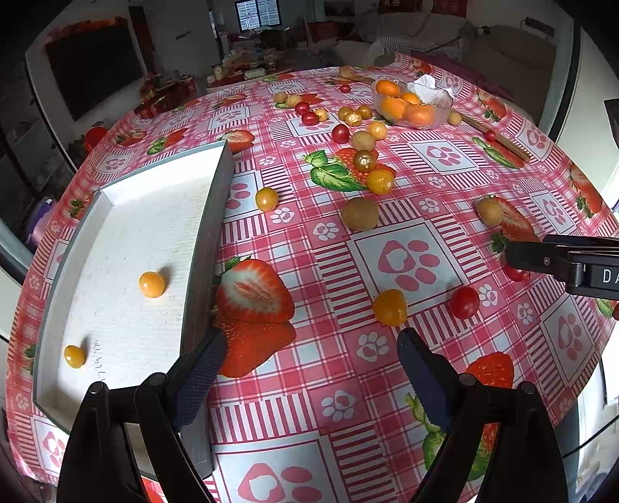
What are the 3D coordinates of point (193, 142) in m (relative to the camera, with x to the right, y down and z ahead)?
(-0.191, -0.197, 0.313)

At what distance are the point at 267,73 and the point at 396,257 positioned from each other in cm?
180.6

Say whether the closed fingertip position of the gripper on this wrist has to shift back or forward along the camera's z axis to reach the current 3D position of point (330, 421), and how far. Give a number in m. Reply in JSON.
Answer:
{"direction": "back", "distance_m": 0.018}

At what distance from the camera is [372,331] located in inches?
5.52

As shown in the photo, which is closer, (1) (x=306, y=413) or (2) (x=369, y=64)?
(1) (x=306, y=413)

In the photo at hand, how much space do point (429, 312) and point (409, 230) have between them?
71 millimetres

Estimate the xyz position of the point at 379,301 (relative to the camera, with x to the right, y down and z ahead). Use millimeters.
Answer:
(39, 22, 134)

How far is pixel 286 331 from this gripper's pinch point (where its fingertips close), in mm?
23

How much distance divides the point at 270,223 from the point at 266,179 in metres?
0.06

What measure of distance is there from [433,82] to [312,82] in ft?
0.90

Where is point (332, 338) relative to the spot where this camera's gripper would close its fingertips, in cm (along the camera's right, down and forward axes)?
(1.3, 1.0, 1.0)

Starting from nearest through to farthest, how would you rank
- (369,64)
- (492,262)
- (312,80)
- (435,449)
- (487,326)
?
1. (435,449)
2. (487,326)
3. (492,262)
4. (312,80)
5. (369,64)

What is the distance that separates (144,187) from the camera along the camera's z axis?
242 mm

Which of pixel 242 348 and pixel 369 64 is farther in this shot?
pixel 369 64

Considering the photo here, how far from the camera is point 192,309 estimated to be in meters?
0.13

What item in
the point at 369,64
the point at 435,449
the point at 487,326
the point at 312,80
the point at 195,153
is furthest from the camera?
the point at 369,64

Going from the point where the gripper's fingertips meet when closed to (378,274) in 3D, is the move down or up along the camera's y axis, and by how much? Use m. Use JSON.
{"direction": "up", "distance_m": 0.028}

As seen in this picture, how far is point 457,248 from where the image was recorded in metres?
0.17

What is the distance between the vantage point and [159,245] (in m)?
0.19

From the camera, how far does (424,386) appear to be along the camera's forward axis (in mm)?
76

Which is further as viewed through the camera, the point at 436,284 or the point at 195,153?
the point at 195,153

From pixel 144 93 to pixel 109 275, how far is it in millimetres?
3727

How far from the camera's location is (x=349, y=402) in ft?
0.39

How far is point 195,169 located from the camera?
0.782 feet

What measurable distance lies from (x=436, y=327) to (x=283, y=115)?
1.178ft

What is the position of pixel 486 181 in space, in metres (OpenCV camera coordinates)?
(0.202, -0.096, 0.209)

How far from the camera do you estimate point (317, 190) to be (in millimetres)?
212
